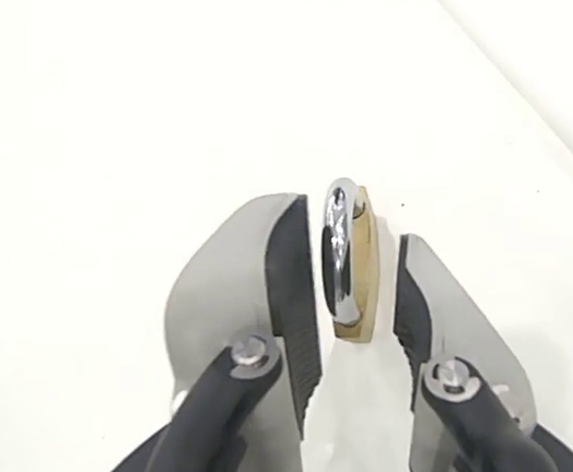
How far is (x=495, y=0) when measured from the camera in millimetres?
187

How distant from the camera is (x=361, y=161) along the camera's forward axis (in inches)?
7.36

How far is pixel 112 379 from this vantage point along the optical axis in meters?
0.194

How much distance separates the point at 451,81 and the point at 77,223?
0.494 ft

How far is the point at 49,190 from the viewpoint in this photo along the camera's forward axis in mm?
218

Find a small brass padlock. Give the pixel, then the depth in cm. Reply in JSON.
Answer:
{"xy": [350, 297], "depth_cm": 10.9}

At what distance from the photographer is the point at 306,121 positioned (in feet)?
0.642

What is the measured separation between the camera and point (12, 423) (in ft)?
0.657

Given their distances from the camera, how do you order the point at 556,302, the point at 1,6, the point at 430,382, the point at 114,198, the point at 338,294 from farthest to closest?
the point at 1,6 > the point at 114,198 > the point at 556,302 > the point at 338,294 > the point at 430,382

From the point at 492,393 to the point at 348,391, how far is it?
0.101 metres

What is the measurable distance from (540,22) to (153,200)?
158mm

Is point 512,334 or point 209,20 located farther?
point 209,20

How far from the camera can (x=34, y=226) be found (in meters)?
0.216

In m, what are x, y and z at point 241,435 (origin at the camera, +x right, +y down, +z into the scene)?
(-0.007, 0.029, 0.076)

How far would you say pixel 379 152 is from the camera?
0.610ft

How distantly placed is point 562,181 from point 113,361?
0.558 feet

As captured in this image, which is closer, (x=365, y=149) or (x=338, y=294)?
(x=338, y=294)

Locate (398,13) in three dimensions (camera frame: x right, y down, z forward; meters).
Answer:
(0.042, -0.084, 0.196)
